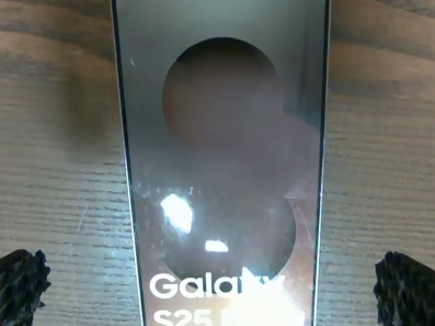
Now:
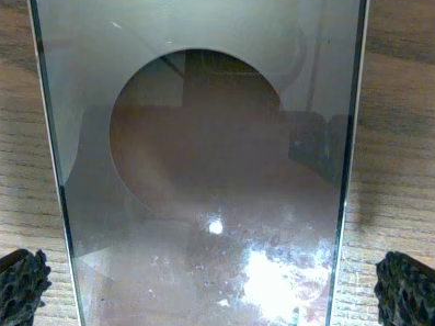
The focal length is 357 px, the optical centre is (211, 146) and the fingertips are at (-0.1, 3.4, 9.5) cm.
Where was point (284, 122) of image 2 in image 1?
[279, 86]
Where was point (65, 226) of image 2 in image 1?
[126, 169]
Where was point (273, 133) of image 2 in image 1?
[272, 94]
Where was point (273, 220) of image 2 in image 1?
[273, 157]
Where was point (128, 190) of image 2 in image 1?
[172, 139]
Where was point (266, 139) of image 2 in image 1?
[268, 98]
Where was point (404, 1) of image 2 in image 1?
[354, 6]
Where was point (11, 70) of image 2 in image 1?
[90, 58]
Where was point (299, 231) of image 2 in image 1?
[294, 162]
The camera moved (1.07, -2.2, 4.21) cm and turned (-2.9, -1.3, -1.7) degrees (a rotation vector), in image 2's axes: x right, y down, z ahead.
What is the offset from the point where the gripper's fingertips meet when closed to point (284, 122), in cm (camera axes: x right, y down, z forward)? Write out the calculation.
Match in image 1: (279, 86)
Lens distortion: small
Corrected for the turn = (279, 86) rotated by (2.9, 1.3, 1.7) degrees = (290, 69)
Shift in y = 69 - 122 = -53 px
Pixels from centre = 69 - 146 = -77 px
Depth = (focal length · move down - pixels from centre · move ahead) / shift = (357 · (-2.2) - (-77) · 4.21) / (-53) = (-785.4 - (-324.17)) / (-53) = -461.23 / (-53) = 8.7 cm
Right of the camera = (x - centre x) · depth / focal length = (284 - 211) · 8.7 / 357 = 1.8 cm
Down from the camera = (y - centre y) · depth / focal length = (122 - 146) · 8.7 / 357 = -0.6 cm
Offset = (right, down, depth) - fingertips = (1.8, -0.6, 8.7) - (-0.1, 3.4, 9.5) = (1.9, -4.0, -0.8) cm
Between the fingers? no
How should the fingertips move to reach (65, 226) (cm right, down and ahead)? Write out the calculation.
Match in image 1: (126, 169)
Lens distortion: small
Corrected for the turn = (126, 169) rotated by (2.9, 1.3, 1.7) degrees = (134, 148)
Shift in y = 148 - 226 = -78 px
Pixels from centre = 148 - 146 = 2 px
Depth = (focal length · move down - pixels from centre · move ahead) / shift = (357 · (-2.2) - 2 · 4.21) / (-78) = (-785.4 - 8.42) / (-78) = -793.82 / (-78) = 10.2 cm
Right of the camera = (x - centre x) · depth / focal length = (65 - 211) · 10.2 / 357 = -4.2 cm
Down from the camera = (y - centre y) · depth / focal length = (226 - 146) · 10.2 / 357 = 2.3 cm
Offset = (right, down, depth) - fingertips = (-4.2, 2.3, 10.2) - (-0.1, 3.4, 9.5) = (-4.1, -1.1, 0.7) cm
Between the fingers? maybe
